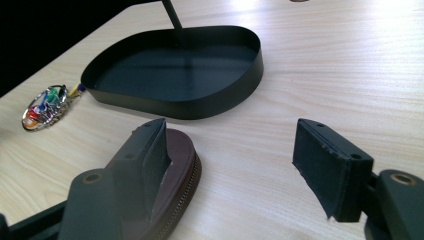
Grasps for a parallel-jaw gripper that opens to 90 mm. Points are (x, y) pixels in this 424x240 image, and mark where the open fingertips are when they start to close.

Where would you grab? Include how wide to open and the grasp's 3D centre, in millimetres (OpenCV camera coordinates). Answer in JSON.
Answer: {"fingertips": [[146, 125], [159, 97]], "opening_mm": 47, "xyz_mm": [-70, -11, 262]}

